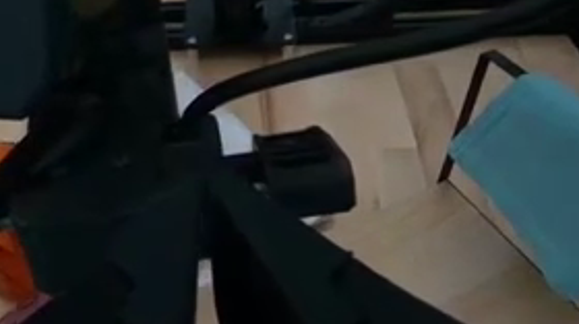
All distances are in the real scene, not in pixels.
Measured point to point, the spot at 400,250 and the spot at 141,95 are 349 millimetres apart.
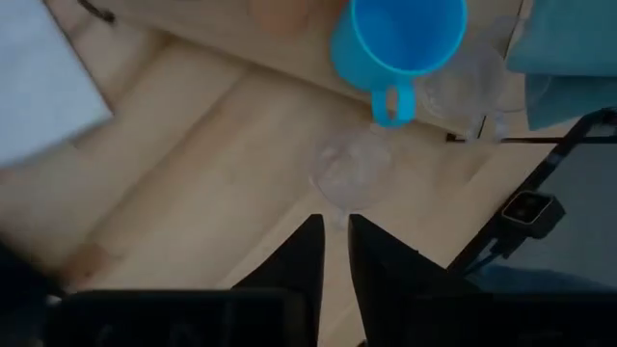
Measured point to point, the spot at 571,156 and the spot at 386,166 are 289 millimetres apart.
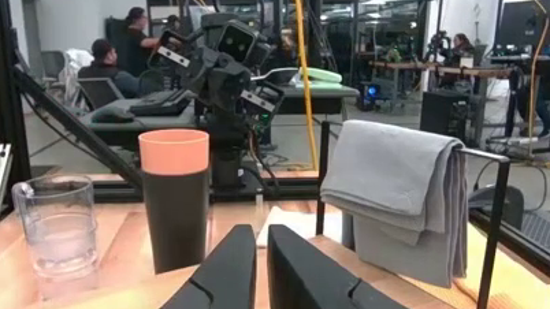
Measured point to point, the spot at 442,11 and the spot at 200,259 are 5218 millimetres apart.
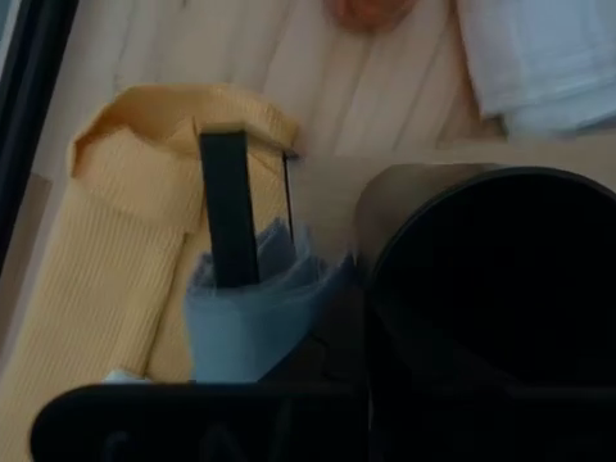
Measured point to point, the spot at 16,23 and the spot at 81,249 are 144 millimetres apart.
